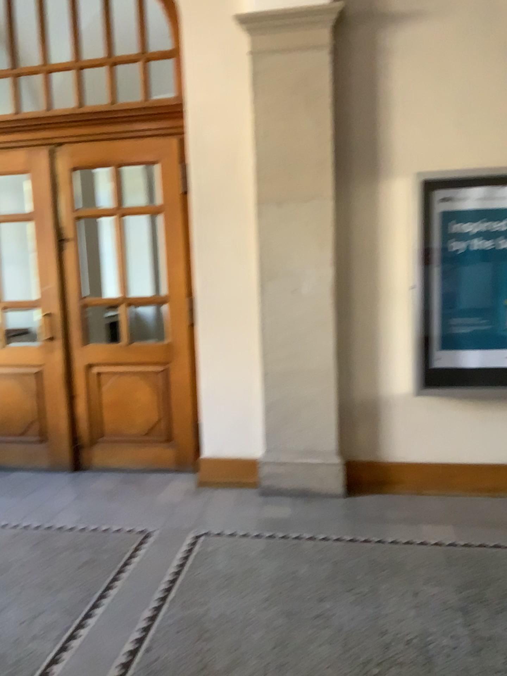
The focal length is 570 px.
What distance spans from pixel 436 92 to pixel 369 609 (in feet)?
10.3

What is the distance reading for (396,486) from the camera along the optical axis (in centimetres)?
405

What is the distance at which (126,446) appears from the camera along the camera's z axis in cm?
463

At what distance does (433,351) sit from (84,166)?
9.75 feet

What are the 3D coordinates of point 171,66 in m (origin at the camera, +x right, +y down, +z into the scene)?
(-0.61, -2.00, 4.28)

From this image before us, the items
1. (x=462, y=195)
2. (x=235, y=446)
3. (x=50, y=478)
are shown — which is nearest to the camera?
(x=462, y=195)

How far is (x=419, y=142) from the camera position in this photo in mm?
3793

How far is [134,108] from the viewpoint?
4301mm

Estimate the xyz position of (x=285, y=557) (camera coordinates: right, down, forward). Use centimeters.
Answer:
(19, 128, 319)

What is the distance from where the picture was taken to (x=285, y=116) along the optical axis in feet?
12.5

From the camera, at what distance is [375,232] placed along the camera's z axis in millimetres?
3898

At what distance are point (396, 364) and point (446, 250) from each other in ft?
2.73

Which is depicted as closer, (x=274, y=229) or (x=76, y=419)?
(x=274, y=229)

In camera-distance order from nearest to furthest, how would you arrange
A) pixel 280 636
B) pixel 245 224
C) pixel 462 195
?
pixel 280 636
pixel 462 195
pixel 245 224

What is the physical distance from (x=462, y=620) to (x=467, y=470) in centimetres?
153

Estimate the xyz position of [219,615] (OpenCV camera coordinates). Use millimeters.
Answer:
(-157, 1345, 2672)

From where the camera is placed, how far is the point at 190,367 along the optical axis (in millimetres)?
4449

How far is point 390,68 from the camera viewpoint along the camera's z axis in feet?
12.4

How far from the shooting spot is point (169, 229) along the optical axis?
4.39 metres

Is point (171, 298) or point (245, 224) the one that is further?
point (171, 298)

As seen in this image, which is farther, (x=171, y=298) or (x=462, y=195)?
(x=171, y=298)

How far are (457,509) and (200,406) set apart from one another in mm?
1914

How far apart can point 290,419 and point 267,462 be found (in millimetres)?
357
